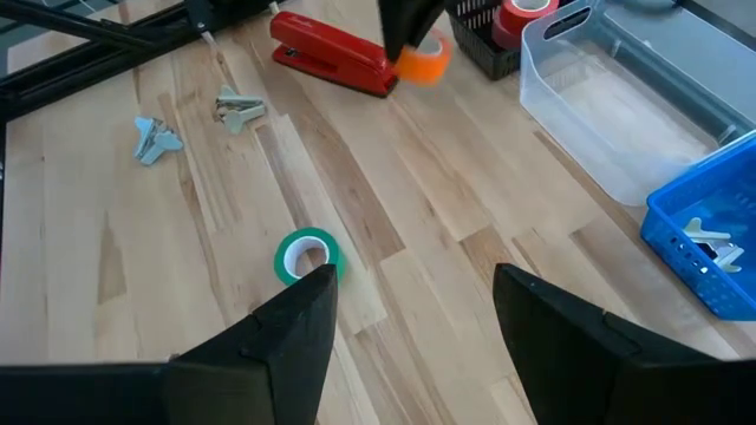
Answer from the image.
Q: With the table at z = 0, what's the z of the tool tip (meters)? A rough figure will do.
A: The drop is 0.24 m.
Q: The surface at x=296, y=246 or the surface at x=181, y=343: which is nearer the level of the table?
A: The surface at x=181, y=343 is lower.
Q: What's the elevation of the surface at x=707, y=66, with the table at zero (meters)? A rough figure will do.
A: It's 0.05 m up.
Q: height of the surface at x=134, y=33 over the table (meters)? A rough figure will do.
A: Its height is 0.04 m.
